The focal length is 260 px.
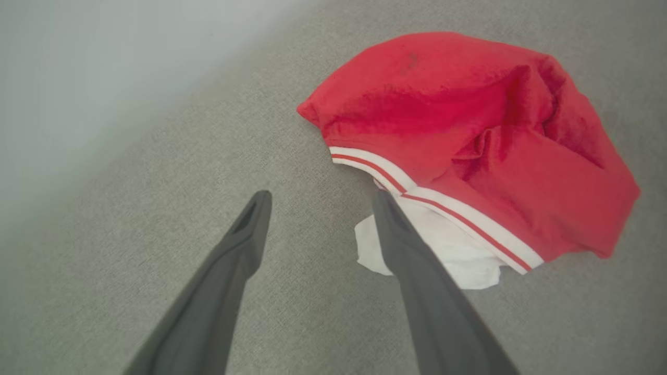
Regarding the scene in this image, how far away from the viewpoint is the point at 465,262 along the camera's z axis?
177 millimetres

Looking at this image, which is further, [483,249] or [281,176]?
[281,176]

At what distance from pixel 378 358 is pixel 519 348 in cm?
10.4

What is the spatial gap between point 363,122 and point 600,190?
16.3cm

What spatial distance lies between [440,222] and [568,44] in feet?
0.87

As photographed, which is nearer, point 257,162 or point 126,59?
point 257,162

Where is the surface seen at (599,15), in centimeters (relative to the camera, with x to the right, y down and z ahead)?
(31.7, -19.2, 27.7)

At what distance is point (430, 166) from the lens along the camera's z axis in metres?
0.16

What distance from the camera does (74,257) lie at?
244mm

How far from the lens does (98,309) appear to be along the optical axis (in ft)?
0.72

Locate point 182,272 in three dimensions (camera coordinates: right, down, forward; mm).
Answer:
(-128, 82, 219)

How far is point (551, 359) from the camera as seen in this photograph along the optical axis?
177 mm

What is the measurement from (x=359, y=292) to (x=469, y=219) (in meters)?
0.10

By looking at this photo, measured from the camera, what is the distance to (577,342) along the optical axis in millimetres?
180

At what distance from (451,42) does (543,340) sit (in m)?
0.23

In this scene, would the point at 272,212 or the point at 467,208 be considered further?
the point at 272,212

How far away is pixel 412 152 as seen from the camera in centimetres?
17.1

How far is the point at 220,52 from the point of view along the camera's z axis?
459 millimetres

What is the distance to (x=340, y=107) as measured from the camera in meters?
0.21

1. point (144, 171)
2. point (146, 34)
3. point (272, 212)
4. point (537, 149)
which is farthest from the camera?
point (146, 34)

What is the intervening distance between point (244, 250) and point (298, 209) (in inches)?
5.83

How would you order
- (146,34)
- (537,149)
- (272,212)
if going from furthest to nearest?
1. (146,34)
2. (272,212)
3. (537,149)

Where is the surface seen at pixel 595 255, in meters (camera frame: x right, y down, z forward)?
(0.214, 0.062, 0.195)
